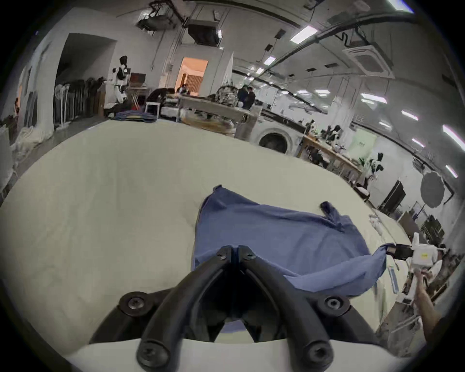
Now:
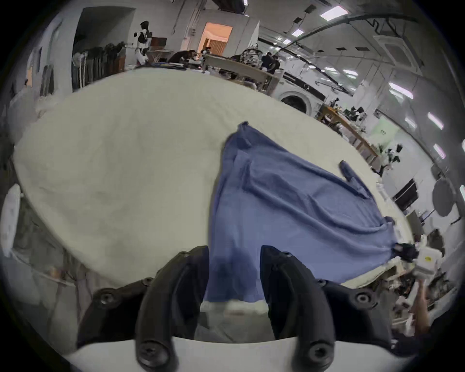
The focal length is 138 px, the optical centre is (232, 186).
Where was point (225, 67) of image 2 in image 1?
[201, 108]
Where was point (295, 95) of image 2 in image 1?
[274, 131]
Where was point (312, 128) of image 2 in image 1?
[300, 180]
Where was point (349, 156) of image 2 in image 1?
[341, 198]
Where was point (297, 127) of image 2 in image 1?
[286, 191]
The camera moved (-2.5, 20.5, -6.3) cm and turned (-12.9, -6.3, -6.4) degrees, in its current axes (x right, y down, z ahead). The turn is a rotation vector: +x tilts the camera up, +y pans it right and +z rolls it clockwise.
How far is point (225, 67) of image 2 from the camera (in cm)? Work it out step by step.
In image 1: (201, 108)
Lens distortion: too large to triangulate
Estimated depth ≈ 121.4 cm
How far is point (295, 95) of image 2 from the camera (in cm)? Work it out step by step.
In image 1: (274, 131)
Lens distortion: too large to triangulate
Estimated depth ≈ 123.2 cm
